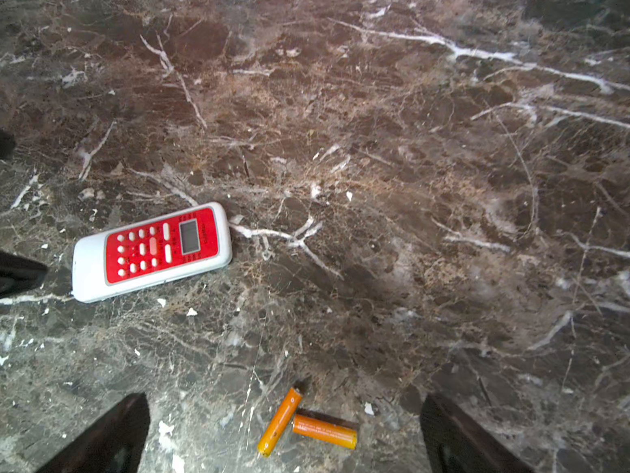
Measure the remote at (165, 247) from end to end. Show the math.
Actual size: about 13.6 cm
Edges: (72, 273), (229, 231)
Apparent size = sqrt((229 - 72)^2 + (273 - 231)^2) = 163 px
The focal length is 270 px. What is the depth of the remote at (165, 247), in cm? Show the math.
Depth = focal length * actual size / apparent size = 270 * 13.6 / 163 = 22.5 cm
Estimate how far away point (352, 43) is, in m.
0.297
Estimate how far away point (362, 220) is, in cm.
23.4
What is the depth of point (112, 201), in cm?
26.6
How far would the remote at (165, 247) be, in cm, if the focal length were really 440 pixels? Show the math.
Depth = focal length * actual size / apparent size = 440 * 13.6 / 163 = 36.7 cm
